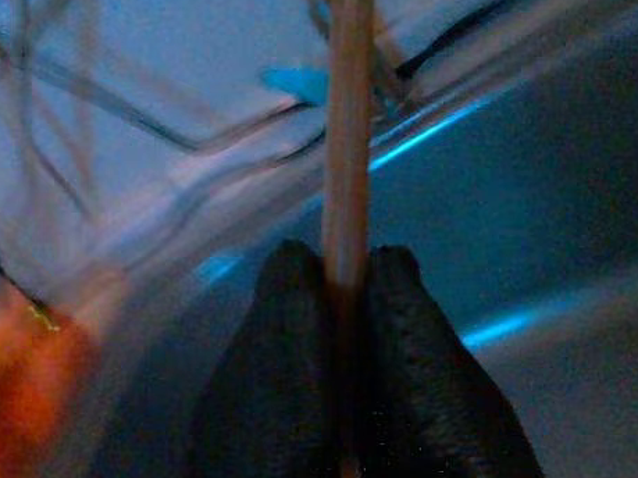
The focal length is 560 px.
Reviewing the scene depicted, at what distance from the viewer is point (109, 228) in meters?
0.490

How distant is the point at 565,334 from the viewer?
375 millimetres

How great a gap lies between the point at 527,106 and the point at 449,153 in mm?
49

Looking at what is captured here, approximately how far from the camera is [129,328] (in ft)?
1.259

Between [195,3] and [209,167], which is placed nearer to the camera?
[195,3]

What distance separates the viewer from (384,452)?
7.0 cm

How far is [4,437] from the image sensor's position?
0.338 meters

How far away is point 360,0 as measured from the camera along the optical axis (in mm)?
99

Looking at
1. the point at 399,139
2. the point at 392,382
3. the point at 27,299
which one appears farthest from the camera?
the point at 27,299

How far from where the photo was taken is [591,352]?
36.1 cm

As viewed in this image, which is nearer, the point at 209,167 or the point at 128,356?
the point at 128,356

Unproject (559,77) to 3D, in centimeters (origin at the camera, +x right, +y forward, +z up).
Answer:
(12.7, 29.9, 8.6)

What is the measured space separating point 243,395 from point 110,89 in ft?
1.315

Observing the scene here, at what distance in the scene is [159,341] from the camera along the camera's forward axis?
383 mm

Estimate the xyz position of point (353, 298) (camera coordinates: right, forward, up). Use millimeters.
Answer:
(5, 89, -9)

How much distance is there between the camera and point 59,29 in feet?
1.253

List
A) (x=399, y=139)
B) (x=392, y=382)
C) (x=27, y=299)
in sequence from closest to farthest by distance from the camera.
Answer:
(x=392, y=382), (x=399, y=139), (x=27, y=299)

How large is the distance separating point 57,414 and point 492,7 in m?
0.387

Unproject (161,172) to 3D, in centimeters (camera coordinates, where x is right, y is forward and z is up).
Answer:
(-13.2, 45.9, 5.5)

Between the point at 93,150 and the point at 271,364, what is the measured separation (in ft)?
1.416

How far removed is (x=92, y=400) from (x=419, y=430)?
1.120 ft

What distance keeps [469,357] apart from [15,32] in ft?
1.388

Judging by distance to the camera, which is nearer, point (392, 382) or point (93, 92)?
point (392, 382)
